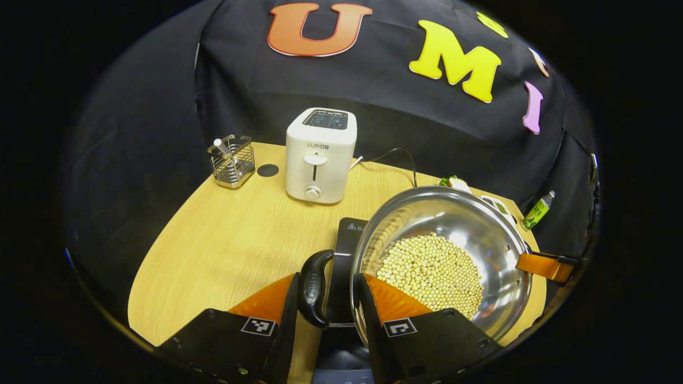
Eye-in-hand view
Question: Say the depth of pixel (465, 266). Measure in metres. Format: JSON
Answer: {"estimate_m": 0.208}

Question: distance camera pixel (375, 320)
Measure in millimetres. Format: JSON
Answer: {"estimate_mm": 73}

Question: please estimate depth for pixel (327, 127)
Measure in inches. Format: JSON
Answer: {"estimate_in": 12.2}

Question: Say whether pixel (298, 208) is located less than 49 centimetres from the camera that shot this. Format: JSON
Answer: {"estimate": true}

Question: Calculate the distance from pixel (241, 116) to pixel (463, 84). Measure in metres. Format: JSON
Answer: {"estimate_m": 0.762}

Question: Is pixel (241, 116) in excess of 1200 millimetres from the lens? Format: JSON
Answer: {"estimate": false}

